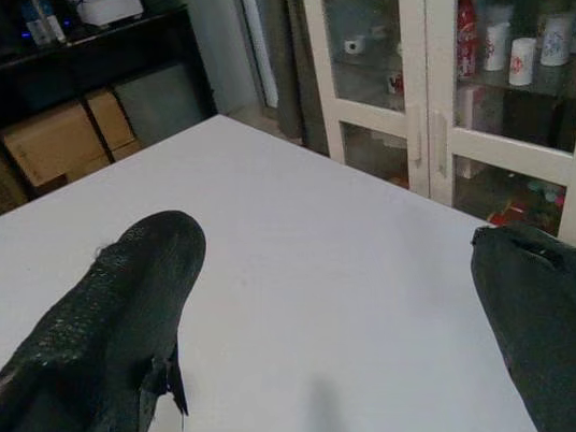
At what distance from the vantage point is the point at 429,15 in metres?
0.766

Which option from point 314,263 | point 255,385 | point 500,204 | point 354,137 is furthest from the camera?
point 354,137

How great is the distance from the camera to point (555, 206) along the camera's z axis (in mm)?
798

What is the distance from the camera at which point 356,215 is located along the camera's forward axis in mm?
368

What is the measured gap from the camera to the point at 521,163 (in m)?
0.769

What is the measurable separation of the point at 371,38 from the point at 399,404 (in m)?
0.863

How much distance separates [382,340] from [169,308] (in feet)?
0.685

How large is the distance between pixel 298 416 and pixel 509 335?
18.1 cm

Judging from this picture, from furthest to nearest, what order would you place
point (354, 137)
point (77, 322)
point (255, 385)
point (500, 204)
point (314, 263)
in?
1. point (354, 137)
2. point (500, 204)
3. point (314, 263)
4. point (255, 385)
5. point (77, 322)

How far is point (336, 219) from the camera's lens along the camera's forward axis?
370 mm

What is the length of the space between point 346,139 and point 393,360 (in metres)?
0.913

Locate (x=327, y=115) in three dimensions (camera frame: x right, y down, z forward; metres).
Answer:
(0.100, -0.257, 1.118)

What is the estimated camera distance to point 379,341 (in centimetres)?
26.6

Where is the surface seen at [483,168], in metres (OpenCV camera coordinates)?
(0.396, -0.097, 0.880)

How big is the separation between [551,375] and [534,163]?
0.788 m

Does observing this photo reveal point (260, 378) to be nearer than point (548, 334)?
No

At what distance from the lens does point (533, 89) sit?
28.34 inches

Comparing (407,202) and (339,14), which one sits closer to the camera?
(407,202)

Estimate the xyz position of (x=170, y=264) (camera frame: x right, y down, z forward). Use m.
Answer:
(-0.022, 0.009, 0.082)

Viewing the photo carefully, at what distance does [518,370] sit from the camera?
0.275ft

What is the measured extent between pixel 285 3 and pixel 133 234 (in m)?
1.447

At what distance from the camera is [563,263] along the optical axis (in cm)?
7.5

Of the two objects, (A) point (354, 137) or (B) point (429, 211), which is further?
(A) point (354, 137)
